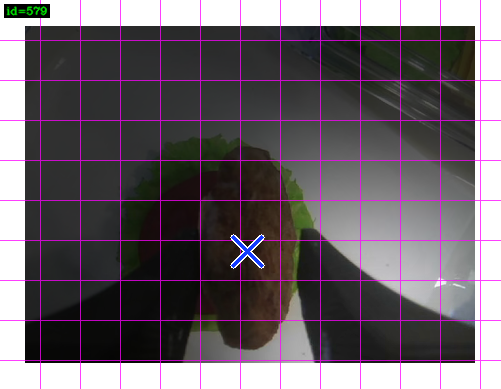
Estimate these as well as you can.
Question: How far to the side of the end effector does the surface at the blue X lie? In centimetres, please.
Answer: left 0.1 cm

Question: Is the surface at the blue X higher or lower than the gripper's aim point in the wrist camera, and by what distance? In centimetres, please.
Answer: up 0.8 cm

